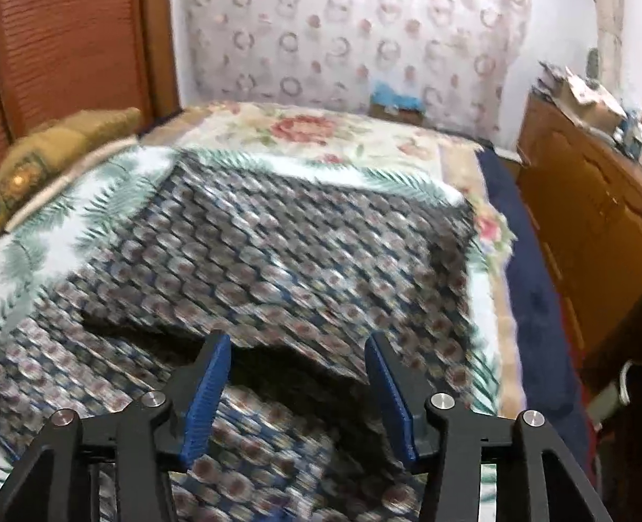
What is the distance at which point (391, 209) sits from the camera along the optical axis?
0.29 metres

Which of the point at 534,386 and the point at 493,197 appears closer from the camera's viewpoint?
the point at 534,386

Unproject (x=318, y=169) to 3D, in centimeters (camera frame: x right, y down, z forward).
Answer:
(-0.2, -11.6, 39.8)

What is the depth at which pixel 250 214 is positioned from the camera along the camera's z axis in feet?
1.00

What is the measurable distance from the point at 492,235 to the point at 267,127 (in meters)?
0.94

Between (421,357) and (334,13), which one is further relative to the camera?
(334,13)

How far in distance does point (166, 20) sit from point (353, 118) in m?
1.49

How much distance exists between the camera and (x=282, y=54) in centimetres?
178.2

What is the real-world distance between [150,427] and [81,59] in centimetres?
130.6

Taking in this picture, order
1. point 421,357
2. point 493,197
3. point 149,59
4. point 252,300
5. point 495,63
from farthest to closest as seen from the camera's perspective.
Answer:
point 495,63
point 149,59
point 493,197
point 252,300
point 421,357

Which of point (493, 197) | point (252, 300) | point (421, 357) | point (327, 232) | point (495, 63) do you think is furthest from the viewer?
point (495, 63)

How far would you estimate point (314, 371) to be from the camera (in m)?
0.19

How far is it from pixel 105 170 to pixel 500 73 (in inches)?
83.83

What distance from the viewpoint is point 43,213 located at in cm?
31.3

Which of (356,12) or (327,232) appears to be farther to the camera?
(356,12)

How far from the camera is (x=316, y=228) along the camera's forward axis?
0.29 m

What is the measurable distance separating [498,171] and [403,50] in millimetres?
1097

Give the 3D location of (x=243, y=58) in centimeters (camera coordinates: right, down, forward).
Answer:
(-50.8, -137.7, 183.8)

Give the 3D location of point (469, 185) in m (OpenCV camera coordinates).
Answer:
(0.496, -0.246, 0.973)

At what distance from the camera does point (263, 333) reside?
20.3 centimetres

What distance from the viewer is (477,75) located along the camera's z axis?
159.1cm

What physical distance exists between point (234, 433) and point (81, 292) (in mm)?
168

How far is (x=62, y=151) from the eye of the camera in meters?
0.33
